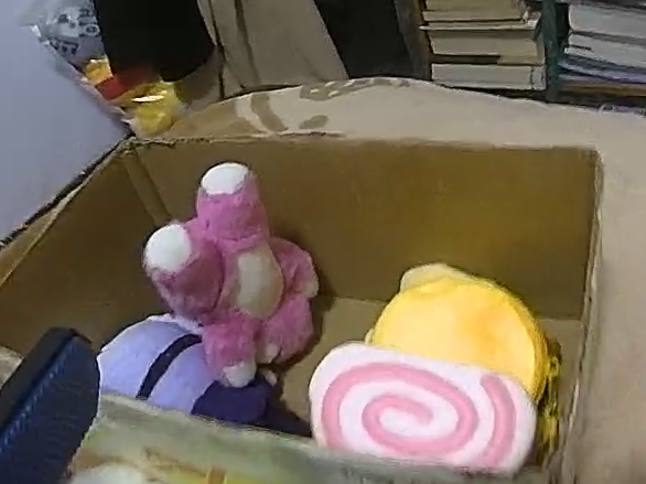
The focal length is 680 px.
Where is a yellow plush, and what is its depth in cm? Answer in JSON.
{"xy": [460, 310], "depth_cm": 28.6}
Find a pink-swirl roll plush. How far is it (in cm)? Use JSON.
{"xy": [417, 413], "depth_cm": 21.3}
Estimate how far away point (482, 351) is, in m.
0.270
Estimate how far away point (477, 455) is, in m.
0.199
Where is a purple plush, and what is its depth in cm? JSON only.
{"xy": [163, 366], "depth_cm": 29.1}
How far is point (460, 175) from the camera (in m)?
0.293
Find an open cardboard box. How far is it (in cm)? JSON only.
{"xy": [383, 181], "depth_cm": 30.7}
